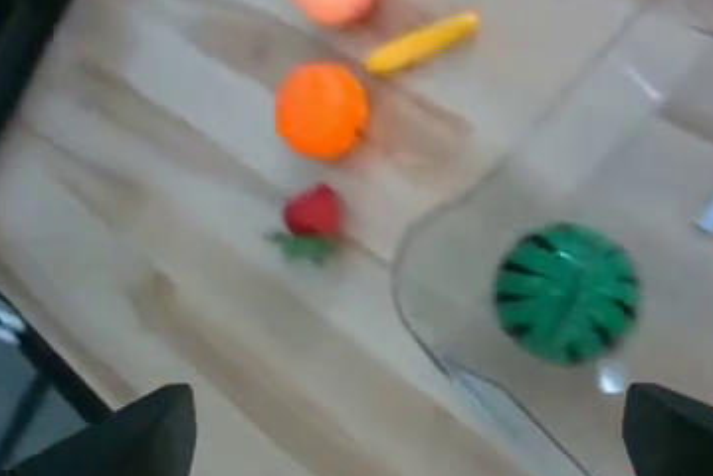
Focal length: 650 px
Input: Does the green ball at (565, 284) surpass 0.13 m in width? Yes or no?
Output: no
Input: how far apart the red fruit at (311, 213) and the green ball at (565, 284)
Answer in m. Number only.
Output: 0.146
Input: Checking: how far is the green ball at (565, 284) from my camera right now? Answer in m. Number only.
Output: 0.269
